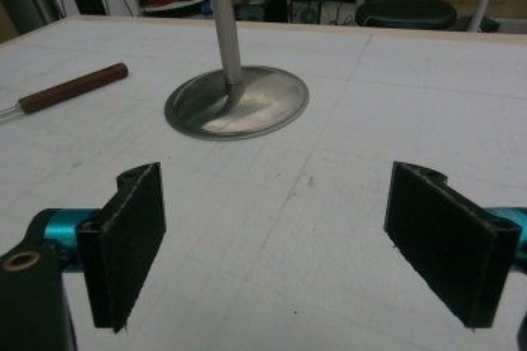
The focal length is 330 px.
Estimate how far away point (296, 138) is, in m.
0.28
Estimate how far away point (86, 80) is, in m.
0.39
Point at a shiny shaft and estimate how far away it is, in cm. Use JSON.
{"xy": [227, 15], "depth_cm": 28.1}
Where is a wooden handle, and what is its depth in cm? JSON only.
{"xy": [87, 83], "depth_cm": 38.5}
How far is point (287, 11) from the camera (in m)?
1.89
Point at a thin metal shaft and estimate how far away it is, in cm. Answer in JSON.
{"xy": [15, 108], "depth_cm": 36.4}
